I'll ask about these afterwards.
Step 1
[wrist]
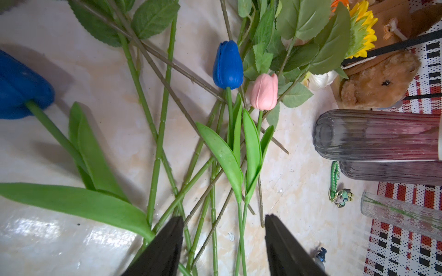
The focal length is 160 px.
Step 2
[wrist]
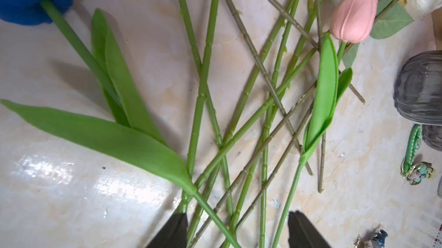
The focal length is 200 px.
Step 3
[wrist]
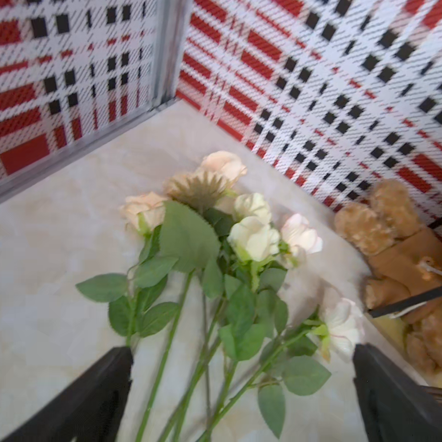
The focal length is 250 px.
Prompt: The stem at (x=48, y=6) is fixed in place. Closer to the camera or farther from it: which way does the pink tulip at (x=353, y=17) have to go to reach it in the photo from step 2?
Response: closer

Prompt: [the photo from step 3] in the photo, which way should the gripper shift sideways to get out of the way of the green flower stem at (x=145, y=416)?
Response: right

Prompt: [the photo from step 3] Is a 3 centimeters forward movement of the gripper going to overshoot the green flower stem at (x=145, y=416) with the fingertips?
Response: nope

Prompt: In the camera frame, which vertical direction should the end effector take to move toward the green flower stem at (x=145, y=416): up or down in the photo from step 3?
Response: down

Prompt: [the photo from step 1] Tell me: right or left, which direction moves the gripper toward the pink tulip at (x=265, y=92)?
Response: right

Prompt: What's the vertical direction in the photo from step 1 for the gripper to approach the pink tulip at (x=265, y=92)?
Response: up

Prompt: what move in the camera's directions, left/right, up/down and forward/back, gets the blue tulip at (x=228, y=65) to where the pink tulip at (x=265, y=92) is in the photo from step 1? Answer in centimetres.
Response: 4.5 centimeters to the right, 1.8 centimeters down and 3.0 centimeters forward

